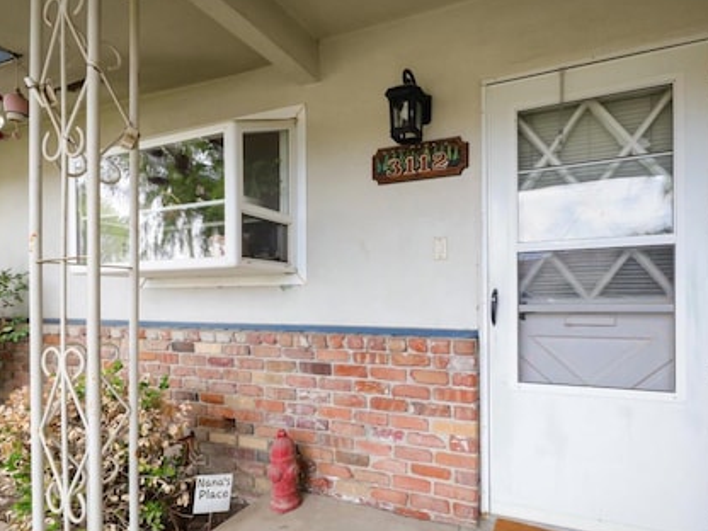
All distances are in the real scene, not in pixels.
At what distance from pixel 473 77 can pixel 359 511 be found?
238cm

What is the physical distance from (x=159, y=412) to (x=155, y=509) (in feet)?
1.45

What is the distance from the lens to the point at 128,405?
149cm

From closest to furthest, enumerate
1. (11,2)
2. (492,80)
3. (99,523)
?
(99,523)
(492,80)
(11,2)

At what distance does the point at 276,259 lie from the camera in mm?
2487

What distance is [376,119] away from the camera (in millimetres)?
2325

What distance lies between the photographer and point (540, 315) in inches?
73.4

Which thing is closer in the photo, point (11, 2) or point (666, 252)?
point (666, 252)

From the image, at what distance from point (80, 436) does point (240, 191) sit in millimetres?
1344

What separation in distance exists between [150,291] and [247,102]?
147 centimetres

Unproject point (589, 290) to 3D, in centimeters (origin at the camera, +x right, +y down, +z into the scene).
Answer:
(113, 12, 175)

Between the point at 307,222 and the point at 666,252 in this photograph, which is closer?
the point at 666,252

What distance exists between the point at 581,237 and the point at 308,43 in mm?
1843

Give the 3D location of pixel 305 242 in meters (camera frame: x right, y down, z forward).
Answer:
(-0.25, -0.12, 2.49)

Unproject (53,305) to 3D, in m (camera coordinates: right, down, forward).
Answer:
(-2.48, 0.37, 3.90)

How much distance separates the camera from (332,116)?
2.46 m

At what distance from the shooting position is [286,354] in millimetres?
2492

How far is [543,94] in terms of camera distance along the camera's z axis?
6.24 ft

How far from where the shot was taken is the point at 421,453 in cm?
202

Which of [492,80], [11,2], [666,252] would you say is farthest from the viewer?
[11,2]

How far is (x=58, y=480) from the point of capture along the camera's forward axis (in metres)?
1.44

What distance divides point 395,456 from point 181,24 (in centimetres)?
257

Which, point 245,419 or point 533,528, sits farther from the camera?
point 245,419
